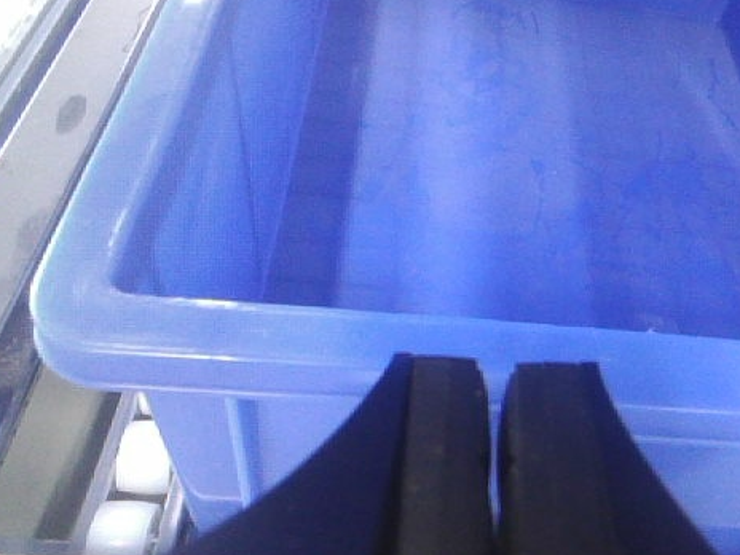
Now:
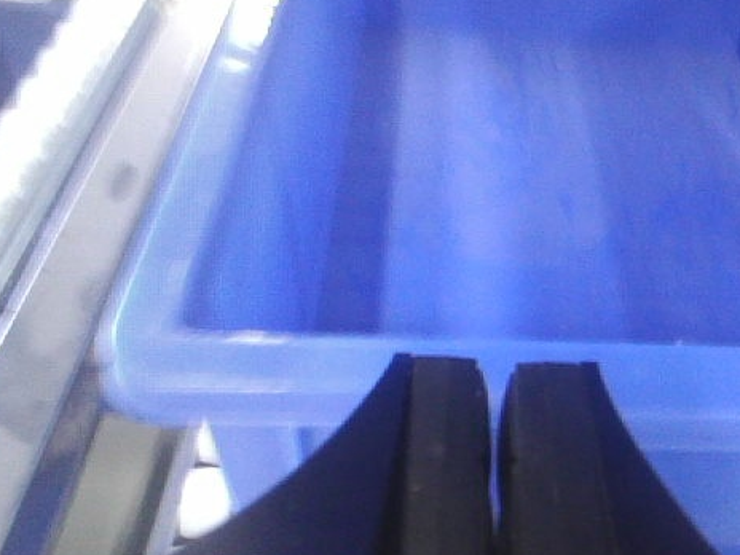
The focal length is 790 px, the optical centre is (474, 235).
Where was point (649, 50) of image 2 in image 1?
[633, 15]
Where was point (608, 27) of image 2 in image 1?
out of view
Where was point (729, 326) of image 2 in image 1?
[694, 304]
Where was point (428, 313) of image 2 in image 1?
[389, 273]
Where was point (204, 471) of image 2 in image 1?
[141, 425]
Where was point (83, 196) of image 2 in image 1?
[28, 126]
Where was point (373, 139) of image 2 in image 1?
[343, 87]
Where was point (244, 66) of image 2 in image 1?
out of view
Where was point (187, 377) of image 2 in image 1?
[123, 338]
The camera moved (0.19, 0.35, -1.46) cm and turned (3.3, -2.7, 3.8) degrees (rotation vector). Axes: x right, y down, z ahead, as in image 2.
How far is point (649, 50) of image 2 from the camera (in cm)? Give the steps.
Match in image 1: (633, 15)
Lens distortion: small
Without the rotation = (633, 15) rotated by (-3.3, 2.7, -3.8) degrees = (656, 50)
Parallax in x = 656 - 649 = 7 px, too small to triangulate
Estimated depth ≈ 64.7 cm
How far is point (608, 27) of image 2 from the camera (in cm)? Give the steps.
Match in image 1: out of view, so can't triangulate
Estimated depth ≈ 63.3 cm
